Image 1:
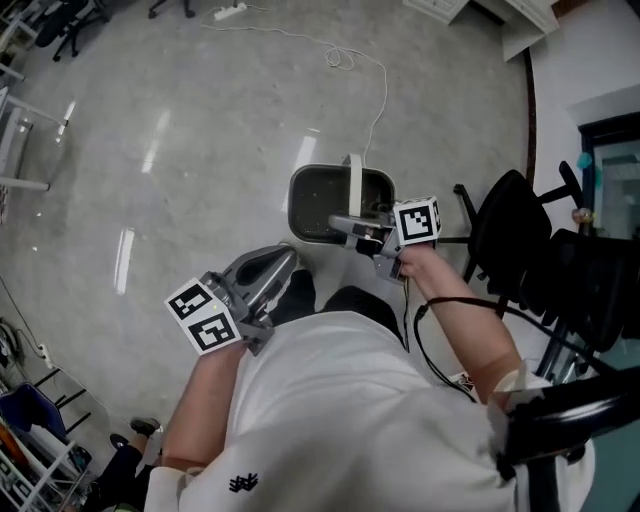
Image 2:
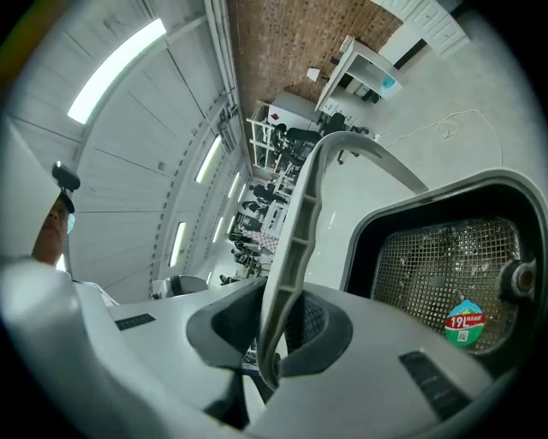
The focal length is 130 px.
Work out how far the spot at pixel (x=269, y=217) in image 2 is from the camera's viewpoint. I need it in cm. around 208 centimetres
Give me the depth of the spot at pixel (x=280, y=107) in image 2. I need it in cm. around 192 centimetres
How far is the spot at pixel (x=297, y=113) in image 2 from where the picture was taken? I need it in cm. around 196 centimetres
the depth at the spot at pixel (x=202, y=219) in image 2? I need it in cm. around 428 centimetres
